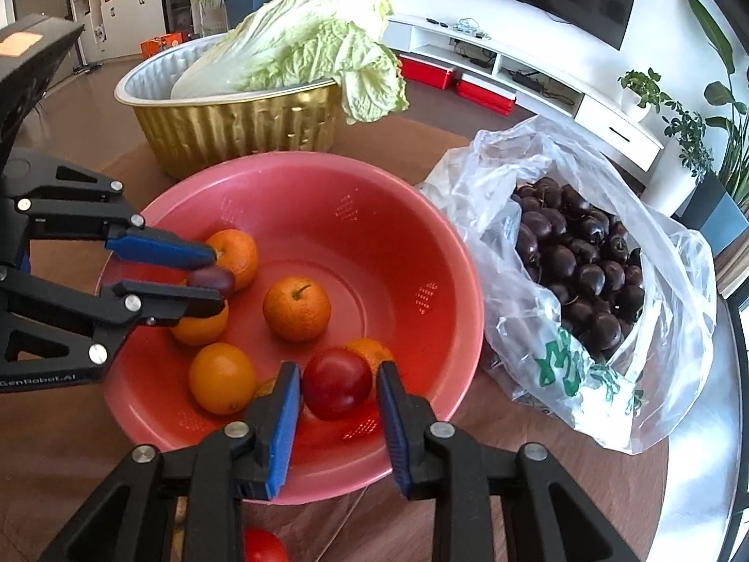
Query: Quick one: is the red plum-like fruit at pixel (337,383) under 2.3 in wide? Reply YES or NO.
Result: YES
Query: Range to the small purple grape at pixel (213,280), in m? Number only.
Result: 0.152
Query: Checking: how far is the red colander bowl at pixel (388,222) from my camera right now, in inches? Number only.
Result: 7.3
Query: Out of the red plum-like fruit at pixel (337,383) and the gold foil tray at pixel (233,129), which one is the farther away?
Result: gold foil tray
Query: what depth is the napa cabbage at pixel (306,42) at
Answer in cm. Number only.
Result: 15.8
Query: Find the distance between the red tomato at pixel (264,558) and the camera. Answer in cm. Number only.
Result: 9.7
